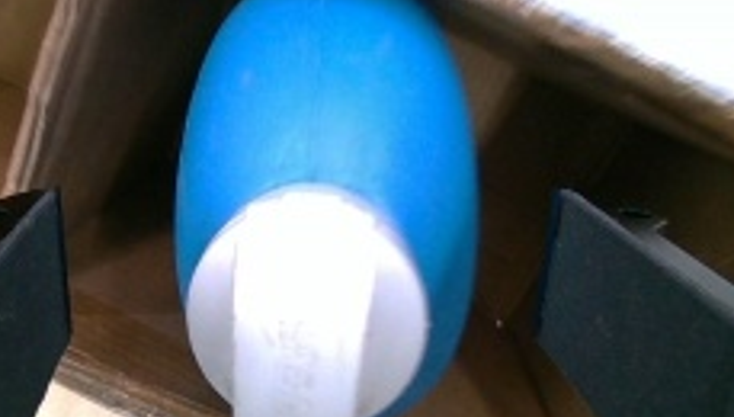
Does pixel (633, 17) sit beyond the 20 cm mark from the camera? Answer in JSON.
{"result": true}
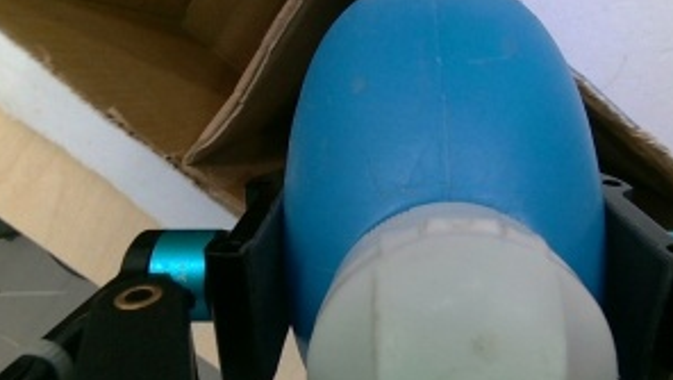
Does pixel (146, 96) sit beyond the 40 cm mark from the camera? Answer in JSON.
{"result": false}
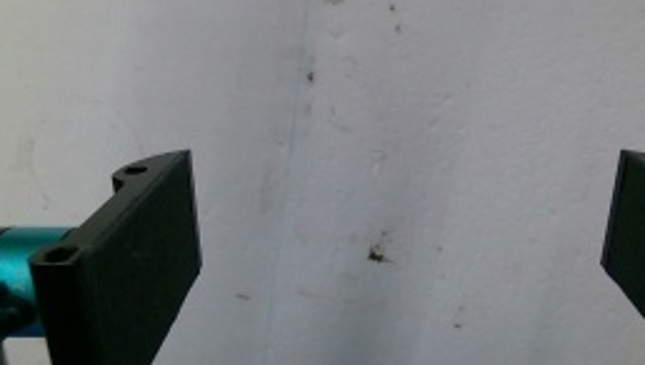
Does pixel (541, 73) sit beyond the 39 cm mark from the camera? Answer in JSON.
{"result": false}
